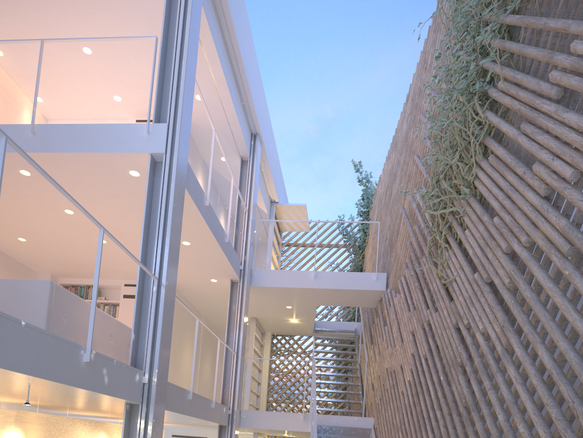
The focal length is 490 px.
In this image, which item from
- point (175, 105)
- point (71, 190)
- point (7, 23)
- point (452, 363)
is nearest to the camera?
point (452, 363)

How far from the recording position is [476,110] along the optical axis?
253 centimetres

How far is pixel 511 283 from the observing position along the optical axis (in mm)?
1771

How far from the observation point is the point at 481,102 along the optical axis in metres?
2.43

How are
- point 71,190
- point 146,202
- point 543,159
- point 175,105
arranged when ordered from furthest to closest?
1. point 71,190
2. point 175,105
3. point 146,202
4. point 543,159

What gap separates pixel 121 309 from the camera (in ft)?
15.2

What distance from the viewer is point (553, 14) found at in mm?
2060

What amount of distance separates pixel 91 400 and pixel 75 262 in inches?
93.4

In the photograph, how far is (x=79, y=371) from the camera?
179cm

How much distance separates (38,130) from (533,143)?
2498 mm

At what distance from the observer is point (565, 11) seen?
78.1 inches

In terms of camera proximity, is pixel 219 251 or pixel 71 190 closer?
pixel 71 190

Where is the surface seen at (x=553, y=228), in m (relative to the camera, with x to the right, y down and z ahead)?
(0.78, 0.03, 1.55)

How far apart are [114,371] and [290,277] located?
2710 mm

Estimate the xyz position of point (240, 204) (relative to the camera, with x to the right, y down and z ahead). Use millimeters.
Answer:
(-480, -115, 4924)

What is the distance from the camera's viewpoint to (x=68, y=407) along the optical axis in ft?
9.62

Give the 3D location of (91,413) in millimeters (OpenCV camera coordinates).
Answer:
(-1557, 1414, 3503)

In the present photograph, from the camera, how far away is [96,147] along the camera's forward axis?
9.64ft

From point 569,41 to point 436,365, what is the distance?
1498 millimetres

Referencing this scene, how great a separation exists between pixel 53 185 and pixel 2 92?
2926mm

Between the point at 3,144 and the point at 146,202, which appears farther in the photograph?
the point at 146,202

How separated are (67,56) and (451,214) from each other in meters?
3.03

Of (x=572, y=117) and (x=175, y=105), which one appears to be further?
(x=175, y=105)
